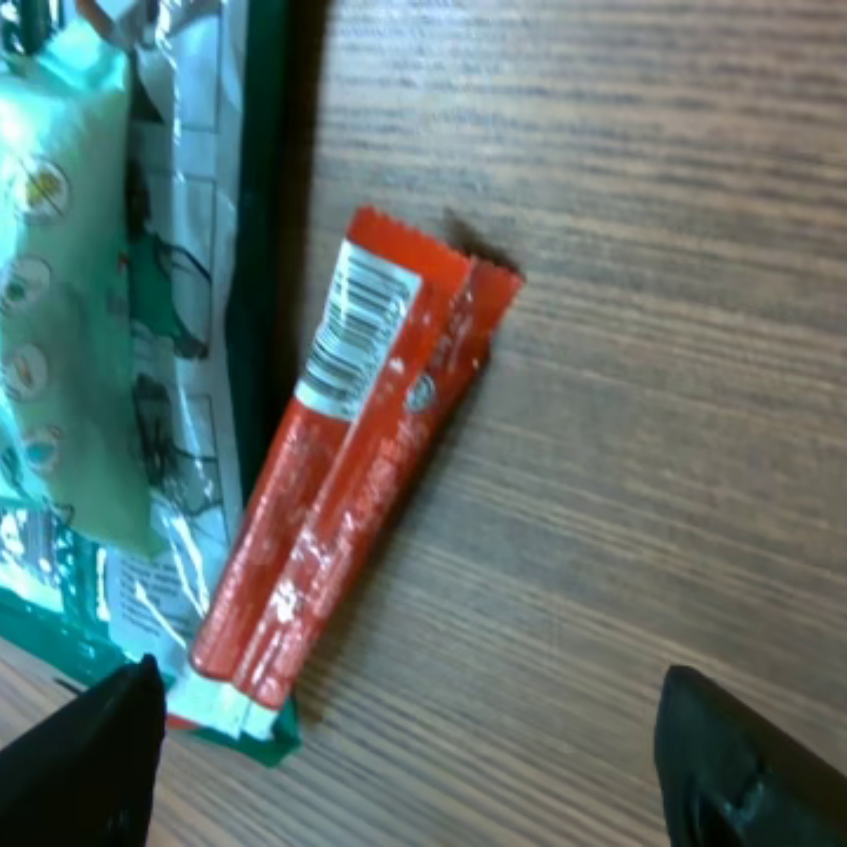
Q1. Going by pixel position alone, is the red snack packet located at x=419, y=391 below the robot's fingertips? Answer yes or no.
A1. no

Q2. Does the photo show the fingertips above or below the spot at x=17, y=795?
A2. above

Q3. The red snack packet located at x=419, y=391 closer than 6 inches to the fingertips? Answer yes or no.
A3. yes

